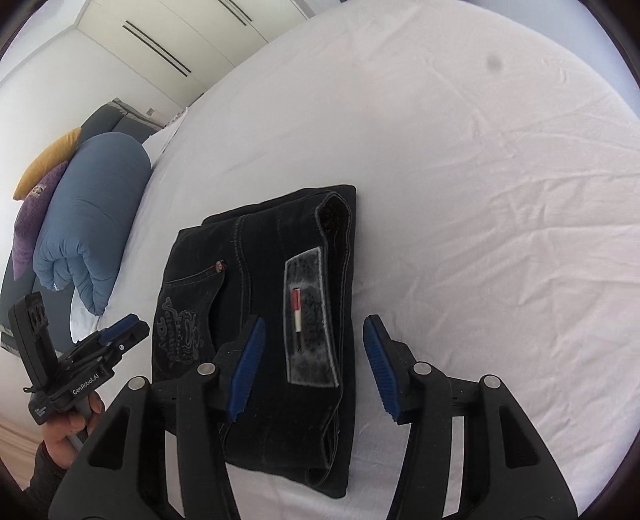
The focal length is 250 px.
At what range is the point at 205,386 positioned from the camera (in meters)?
0.067

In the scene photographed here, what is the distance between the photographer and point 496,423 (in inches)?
1.91

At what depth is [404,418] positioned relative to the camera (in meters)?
0.064

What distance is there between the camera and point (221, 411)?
0.062m

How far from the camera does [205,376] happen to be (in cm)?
7.0
